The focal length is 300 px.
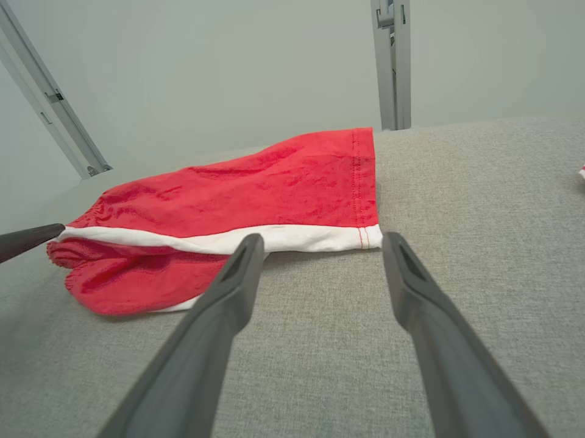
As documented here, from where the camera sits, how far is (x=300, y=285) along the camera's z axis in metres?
0.226

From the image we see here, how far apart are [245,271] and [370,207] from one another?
17.0 cm

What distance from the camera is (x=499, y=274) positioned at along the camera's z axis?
189 millimetres

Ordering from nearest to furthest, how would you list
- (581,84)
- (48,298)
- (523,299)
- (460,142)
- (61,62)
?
1. (523,299)
2. (48,298)
3. (460,142)
4. (581,84)
5. (61,62)

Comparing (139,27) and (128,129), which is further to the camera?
(128,129)

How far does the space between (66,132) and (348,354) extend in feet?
3.758

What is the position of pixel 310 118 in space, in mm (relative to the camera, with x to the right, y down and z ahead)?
(48, -267, 797)

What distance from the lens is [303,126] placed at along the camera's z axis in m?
0.812

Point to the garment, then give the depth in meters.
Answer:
[245,188], 0.264 meters

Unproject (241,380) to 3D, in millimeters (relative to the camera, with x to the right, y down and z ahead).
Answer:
(-31, 100, 187)

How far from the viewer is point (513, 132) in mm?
336

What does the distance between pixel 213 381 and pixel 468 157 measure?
1.082ft

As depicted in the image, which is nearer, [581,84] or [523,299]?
[523,299]

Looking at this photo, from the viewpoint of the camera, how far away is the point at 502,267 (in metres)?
0.192

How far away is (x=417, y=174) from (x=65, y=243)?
339 mm

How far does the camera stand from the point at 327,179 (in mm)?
249

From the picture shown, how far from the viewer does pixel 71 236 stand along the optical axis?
276mm

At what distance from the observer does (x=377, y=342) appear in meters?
0.180
